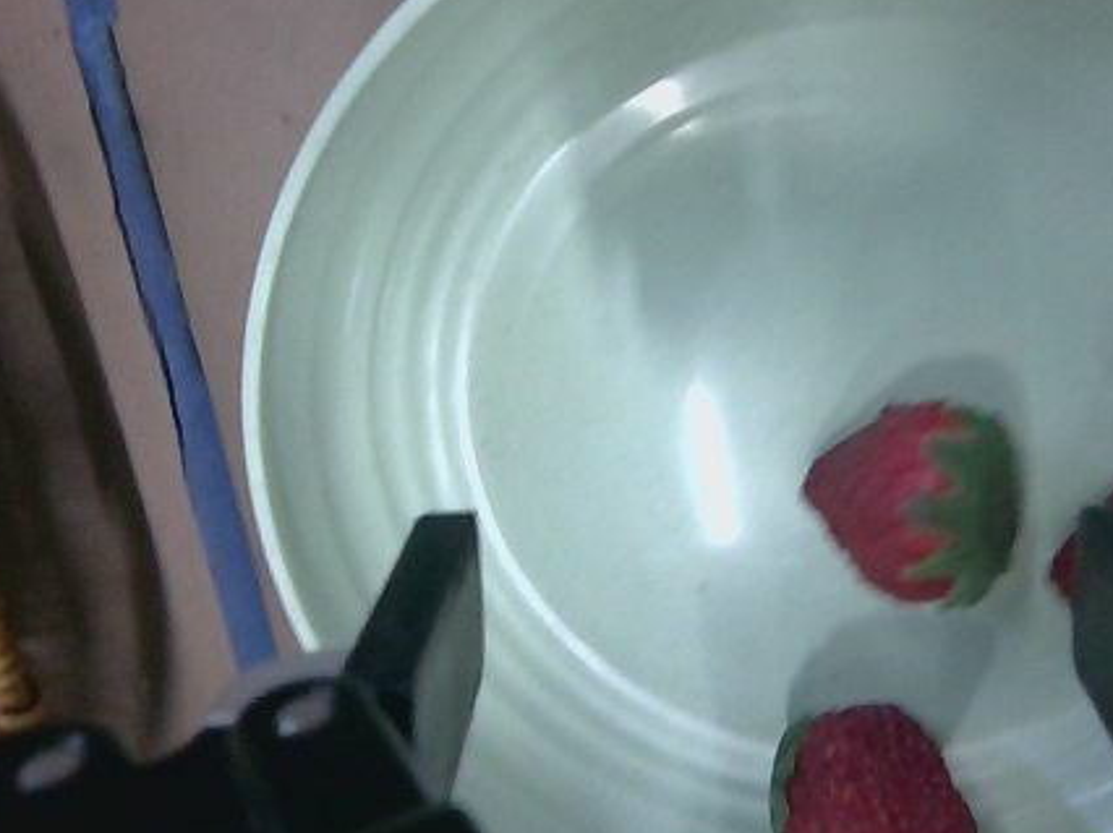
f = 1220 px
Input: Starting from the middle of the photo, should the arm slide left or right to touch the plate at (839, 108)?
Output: right
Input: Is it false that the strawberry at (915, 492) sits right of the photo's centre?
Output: no
